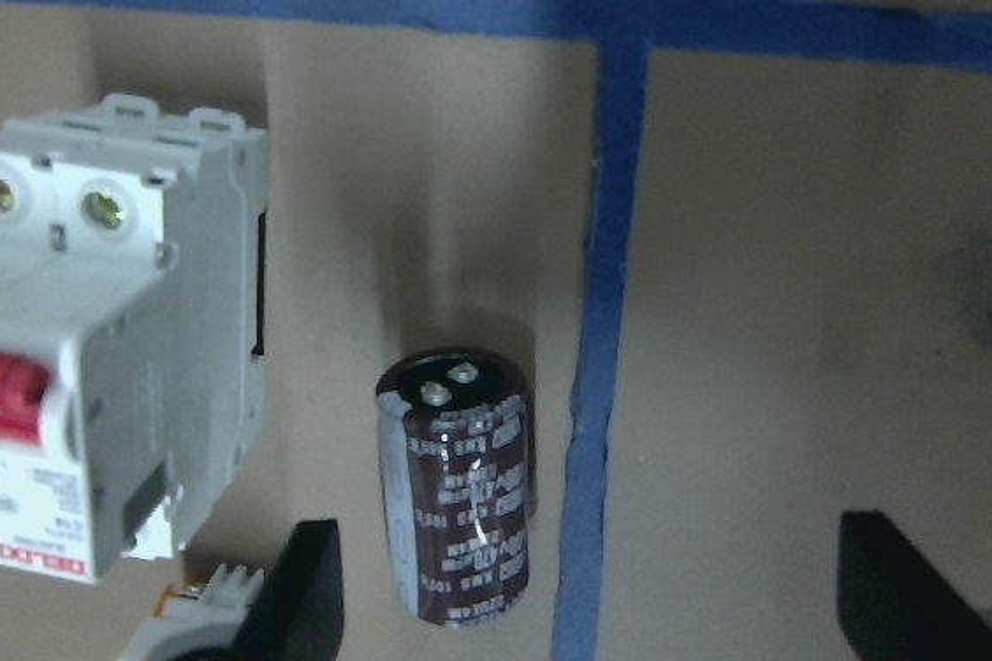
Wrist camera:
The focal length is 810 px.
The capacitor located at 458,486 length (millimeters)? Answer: Looks like 57 millimeters.
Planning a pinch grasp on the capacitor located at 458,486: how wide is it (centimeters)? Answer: That'd be about 3.1 centimeters.
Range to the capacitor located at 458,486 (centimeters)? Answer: The depth is 15.8 centimeters.
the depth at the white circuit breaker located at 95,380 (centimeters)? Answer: Around 11.8 centimeters.
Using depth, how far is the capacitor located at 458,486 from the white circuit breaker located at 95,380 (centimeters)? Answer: approx 6.9 centimeters
